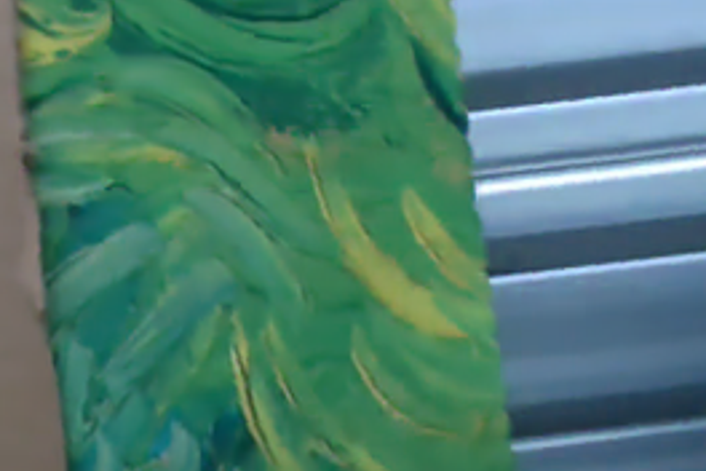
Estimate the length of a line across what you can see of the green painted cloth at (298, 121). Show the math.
Actual span: about 10.4 cm
Edge pixels: (24, 155), (462, 101)
Apparent span = sqrt((462 - 24)^2 + (155 - 101)^2) = 441 px
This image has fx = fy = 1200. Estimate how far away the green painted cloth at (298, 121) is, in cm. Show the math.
Depth = focal length * actual span / apparent span = 1200 * 10.4 / 441 = 28.3 cm
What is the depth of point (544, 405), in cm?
28.9
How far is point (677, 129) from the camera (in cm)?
29.0
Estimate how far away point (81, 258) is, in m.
0.283
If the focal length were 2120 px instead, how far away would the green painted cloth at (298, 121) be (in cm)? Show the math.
Depth = focal length * actual span / apparent span = 2120 * 10.4 / 441 = 50.0 cm
